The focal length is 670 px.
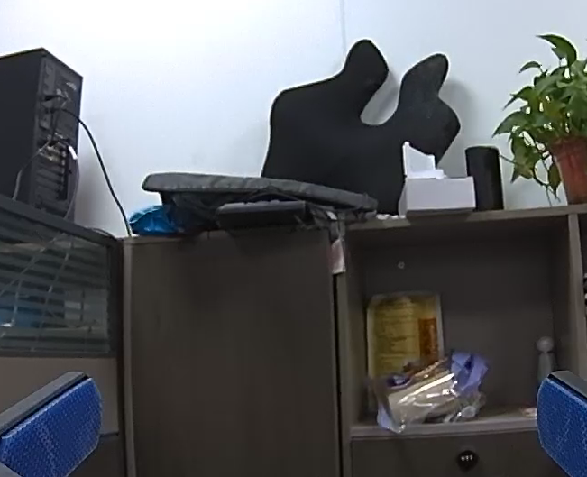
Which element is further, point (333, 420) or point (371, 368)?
point (371, 368)

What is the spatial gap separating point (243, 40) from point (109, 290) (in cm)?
76.4

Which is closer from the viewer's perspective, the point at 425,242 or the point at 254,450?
the point at 254,450

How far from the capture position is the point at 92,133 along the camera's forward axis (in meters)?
1.70

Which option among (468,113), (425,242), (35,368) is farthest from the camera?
(468,113)

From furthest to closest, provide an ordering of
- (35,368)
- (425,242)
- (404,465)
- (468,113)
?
(468,113), (425,242), (404,465), (35,368)

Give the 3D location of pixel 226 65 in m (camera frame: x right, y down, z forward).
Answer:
(-0.169, -0.432, 1.645)

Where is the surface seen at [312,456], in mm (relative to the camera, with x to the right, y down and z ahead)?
(30, 370, 1100)

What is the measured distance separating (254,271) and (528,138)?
23.71 inches

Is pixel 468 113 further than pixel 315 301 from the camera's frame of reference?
Yes

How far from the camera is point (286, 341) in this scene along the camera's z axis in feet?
3.74

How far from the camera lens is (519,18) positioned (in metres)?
1.51

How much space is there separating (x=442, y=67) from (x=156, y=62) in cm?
73.3

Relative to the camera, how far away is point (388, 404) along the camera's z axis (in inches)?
44.10

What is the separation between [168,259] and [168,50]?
0.70 meters

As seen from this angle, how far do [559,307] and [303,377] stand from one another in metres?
0.52

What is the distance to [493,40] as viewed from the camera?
1.51m

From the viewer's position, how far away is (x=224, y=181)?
1.18m

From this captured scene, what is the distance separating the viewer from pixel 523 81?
1.48m

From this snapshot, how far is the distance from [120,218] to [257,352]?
652mm

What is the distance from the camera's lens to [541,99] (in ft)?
3.80

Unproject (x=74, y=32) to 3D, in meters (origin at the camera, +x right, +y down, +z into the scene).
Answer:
(-0.622, -0.575, 1.763)

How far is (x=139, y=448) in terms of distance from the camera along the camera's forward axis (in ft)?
3.91
